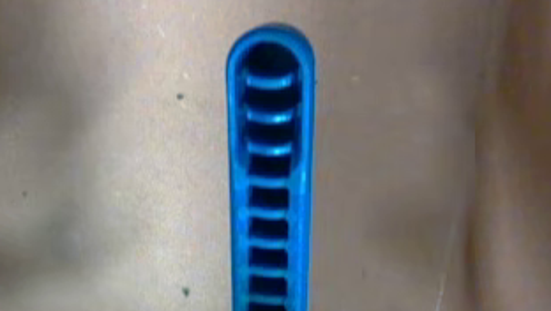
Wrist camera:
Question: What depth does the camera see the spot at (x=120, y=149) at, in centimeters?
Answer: Maybe 14.5 centimeters.

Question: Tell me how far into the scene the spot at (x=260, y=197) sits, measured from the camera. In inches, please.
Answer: Around 3.1 inches.

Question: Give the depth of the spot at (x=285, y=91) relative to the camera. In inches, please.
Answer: Estimated at 2.8 inches.

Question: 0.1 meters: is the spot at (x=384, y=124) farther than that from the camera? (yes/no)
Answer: Yes

